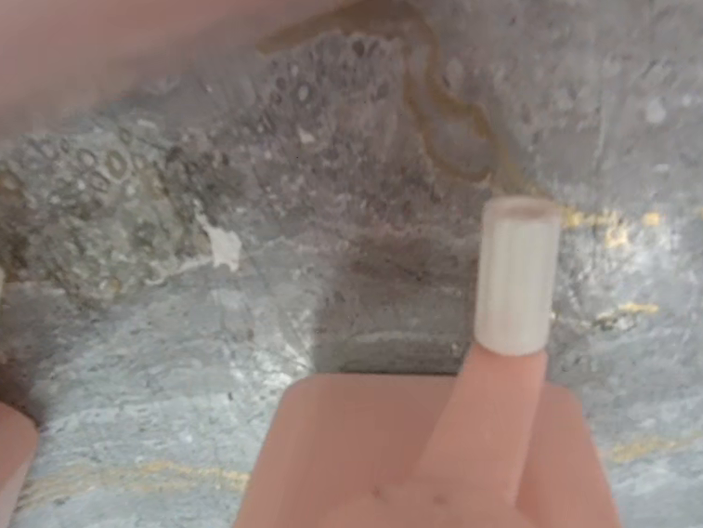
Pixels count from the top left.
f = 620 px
The spot at <402, 118> sits 0.107 m from the camera.
In the depth comparison of the spot at <120, 525> and the spot at <241, 156>, the closer one is the spot at <241, 156>.
The estimated distance from the spot at <120, 525> to the spot at <241, 156> is 0.089 m.
Measured from the camera, the spot at <2, 222> is 0.125 m away.
From the spot at <617, 391> to the spot at <699, 300> it is 0.023 m.
